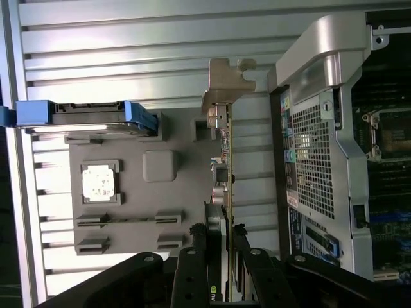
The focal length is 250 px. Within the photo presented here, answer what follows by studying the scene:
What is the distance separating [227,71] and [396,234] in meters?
0.38

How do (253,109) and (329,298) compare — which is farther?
(253,109)

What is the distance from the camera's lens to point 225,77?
133 mm

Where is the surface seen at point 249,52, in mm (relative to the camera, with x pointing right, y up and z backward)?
(66, 153, -369)

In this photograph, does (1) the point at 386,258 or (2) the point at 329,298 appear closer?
(2) the point at 329,298

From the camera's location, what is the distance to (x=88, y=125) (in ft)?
0.71

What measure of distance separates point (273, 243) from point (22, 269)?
0.38 metres

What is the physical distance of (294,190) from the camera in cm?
32.8

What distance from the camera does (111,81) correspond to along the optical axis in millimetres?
370

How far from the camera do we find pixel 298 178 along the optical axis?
0.31m

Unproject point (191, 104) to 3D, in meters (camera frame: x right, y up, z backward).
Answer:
(-0.020, 0.078, -0.371)

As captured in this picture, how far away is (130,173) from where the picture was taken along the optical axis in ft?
1.20

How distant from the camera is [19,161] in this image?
0.37 m

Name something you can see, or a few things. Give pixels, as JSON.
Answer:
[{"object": "card", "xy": [226, 161]}]

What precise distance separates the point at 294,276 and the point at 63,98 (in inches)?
15.33

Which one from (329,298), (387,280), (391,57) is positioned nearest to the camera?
(329,298)

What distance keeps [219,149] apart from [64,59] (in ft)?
0.86

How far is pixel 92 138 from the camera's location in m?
0.33
